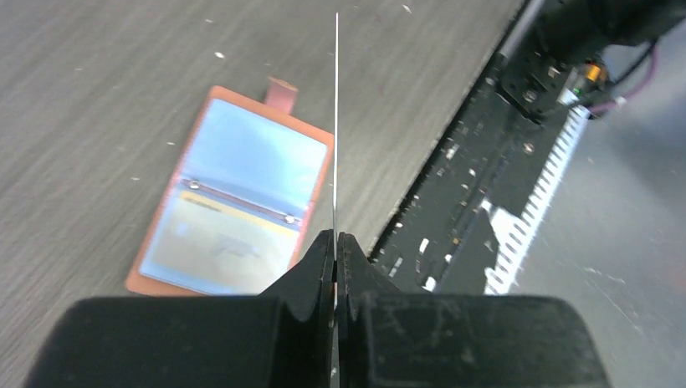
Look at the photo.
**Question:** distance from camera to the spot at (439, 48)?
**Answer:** 35.6cm

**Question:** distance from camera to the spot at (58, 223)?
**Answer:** 23.1cm

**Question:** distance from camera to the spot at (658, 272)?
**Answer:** 41.4cm

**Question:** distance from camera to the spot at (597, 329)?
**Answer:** 37.1cm

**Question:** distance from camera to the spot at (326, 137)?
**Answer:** 29.6cm

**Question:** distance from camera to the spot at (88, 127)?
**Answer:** 24.5cm

